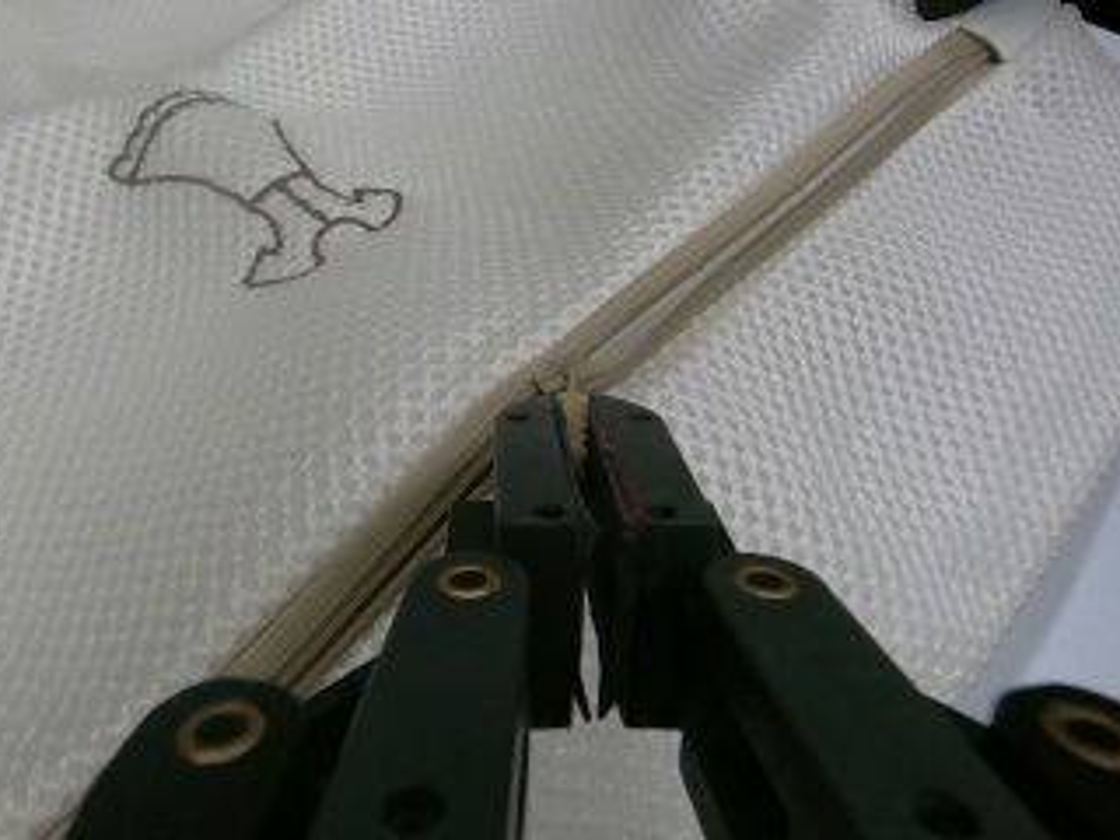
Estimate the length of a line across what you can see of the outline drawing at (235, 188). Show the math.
Real size: about 6.7 cm
Opposite edges: (133, 130), (327, 241)
Apparent size = sqrt((327 - 133)^2 + (241 - 130)^2) = 224 px
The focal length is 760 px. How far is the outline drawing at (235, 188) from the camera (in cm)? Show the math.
Depth = focal length * real size / apparent size = 760 * 6.7 / 224 = 22.7 cm
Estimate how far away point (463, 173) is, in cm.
22.4
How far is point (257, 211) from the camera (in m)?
0.217
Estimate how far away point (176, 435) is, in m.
0.173
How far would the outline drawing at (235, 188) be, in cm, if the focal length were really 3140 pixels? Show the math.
Depth = focal length * real size / apparent size = 3140 * 6.7 / 224 = 93.9 cm
